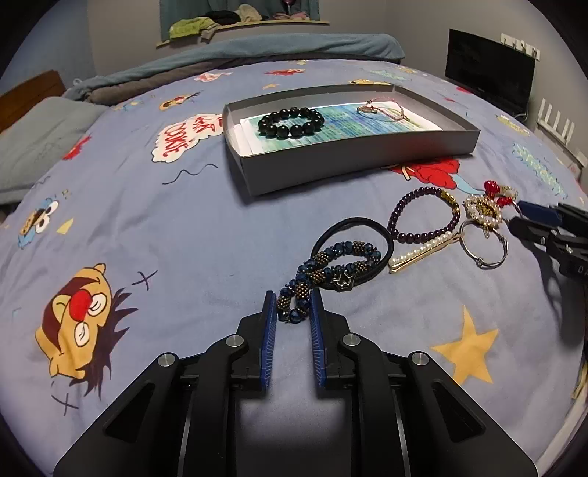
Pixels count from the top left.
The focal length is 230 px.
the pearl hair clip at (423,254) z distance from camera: 12.9 cm
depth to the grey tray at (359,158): 17.5 cm
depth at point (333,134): 23.8 cm
